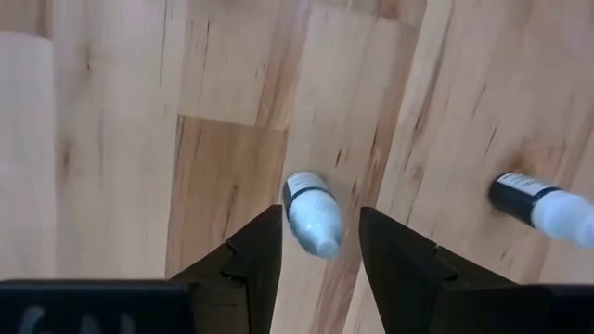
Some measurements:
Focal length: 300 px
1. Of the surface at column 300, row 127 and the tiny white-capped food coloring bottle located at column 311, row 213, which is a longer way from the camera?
The surface at column 300, row 127
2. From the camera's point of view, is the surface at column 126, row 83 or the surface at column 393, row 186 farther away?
The surface at column 393, row 186
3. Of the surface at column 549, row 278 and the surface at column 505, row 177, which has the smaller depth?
The surface at column 505, row 177
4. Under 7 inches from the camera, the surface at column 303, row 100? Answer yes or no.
Yes
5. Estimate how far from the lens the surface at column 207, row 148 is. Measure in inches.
Around 4.7 inches
